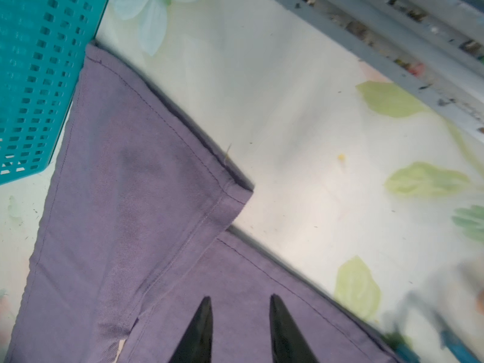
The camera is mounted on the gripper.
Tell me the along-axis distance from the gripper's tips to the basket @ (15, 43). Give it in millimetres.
About 133 millimetres
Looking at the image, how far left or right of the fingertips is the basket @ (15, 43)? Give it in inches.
Left: 6.8 inches
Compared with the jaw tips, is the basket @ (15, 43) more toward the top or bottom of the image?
Top
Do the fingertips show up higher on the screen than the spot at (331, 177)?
No
